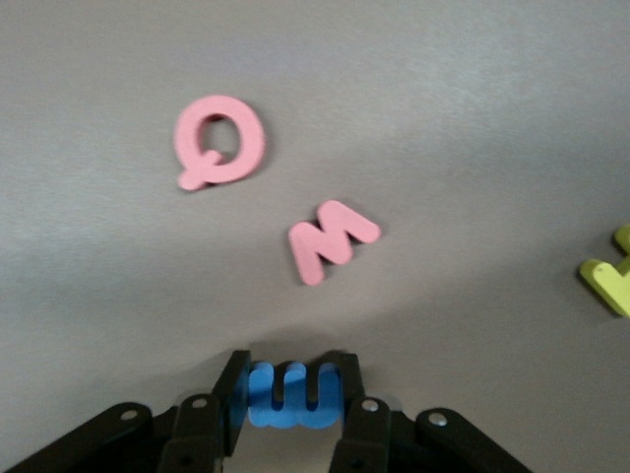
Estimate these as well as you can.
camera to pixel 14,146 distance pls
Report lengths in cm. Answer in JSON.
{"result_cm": 14.6}
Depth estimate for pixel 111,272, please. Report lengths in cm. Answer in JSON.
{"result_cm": 15.3}
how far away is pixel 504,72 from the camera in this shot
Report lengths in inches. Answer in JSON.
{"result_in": 5.9}
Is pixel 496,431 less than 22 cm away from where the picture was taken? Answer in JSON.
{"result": true}
